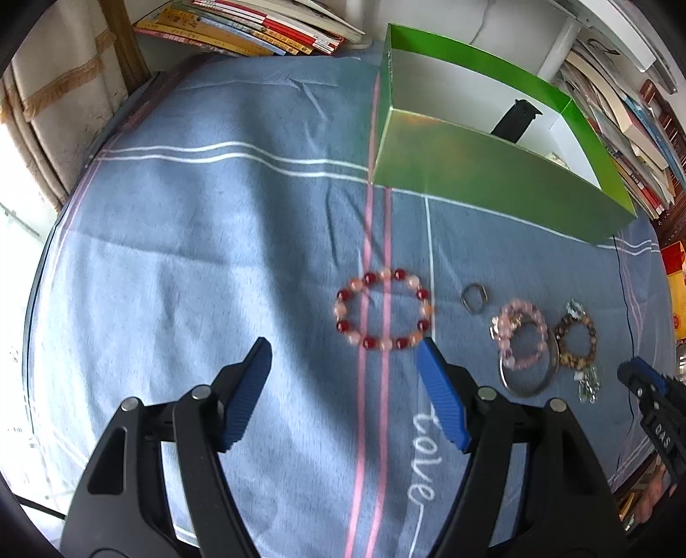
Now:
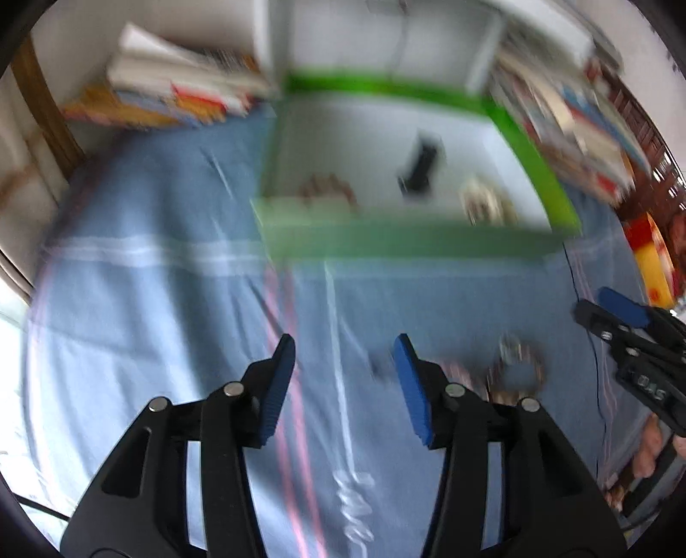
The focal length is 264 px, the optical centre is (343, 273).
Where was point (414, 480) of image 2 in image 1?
hidden
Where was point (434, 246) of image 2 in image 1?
[525, 192]
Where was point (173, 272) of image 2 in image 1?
[256, 172]
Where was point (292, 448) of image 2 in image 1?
[371, 378]
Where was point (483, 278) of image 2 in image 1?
[553, 240]
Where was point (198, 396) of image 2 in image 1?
[267, 303]
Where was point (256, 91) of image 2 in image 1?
[348, 37]
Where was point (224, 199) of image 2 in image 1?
[318, 118]
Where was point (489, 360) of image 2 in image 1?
[557, 317]
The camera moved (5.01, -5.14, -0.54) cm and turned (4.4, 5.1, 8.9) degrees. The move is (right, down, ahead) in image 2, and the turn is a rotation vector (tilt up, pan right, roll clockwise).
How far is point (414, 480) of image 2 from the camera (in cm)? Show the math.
Match in image 1: hidden, so can't triangulate
Depth by eye ≈ 14.6 cm
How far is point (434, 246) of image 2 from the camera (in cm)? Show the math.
Match in image 1: (525, 192)
Lens distortion: too large to triangulate
Depth by eye ≈ 18.8 cm
